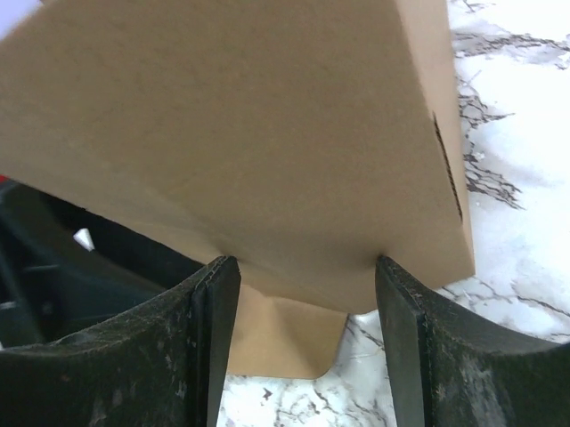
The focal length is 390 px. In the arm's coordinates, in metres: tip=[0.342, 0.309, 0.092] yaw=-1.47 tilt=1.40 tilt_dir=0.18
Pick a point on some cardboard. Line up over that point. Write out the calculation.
Cardboard: pixel (226, 120)
Going straight down, the gripper lands at: (305, 264)
Gap right in the picture ~ 0.019 m (as if seen from straight overhead; perspective puts the point's pixel left of the landing spot)
Gap up in the picture ~ 0.004 m
Picture right, in the arm's axes = (cos(yaw), sin(yaw)) = (cos(-1.47), sin(-1.47)) = (0.101, -0.995)
Picture up, in the arm's axes = (-sin(yaw), cos(yaw)) = (0.995, 0.101)
Move = gap right * picture right + gap up * picture up = 0.019 * (0.101, -0.995) + 0.004 * (0.995, 0.101) = (0.006, -0.019) m
Target = tip + move = (0.342, 0.309) + (0.006, -0.019) = (0.348, 0.290) m
Distance to move = sqrt(0.006**2 + (-0.019)**2) = 0.01992 m
Lined up before the move (within 0.02 m)? 0.01992 < 0.02, so yes
